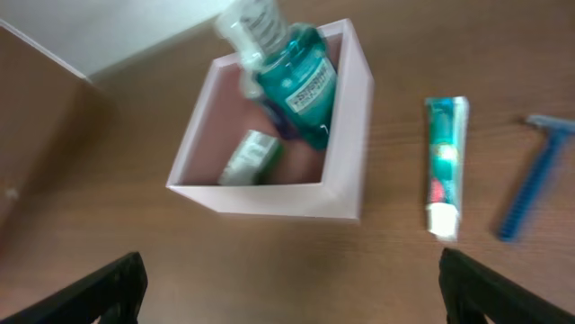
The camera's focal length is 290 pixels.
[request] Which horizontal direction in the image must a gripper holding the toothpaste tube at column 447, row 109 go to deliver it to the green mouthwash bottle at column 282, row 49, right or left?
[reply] left
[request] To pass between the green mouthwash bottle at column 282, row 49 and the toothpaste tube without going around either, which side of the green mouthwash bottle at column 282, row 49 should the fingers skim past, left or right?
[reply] right
